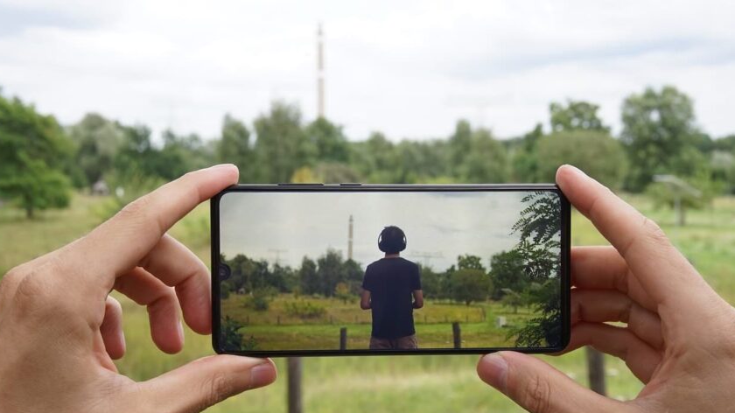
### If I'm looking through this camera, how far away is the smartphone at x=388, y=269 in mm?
419

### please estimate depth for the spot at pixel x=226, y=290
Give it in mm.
417

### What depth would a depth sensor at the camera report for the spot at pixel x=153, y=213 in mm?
390

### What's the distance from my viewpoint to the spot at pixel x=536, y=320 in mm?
424

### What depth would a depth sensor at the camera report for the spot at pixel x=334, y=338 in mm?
421

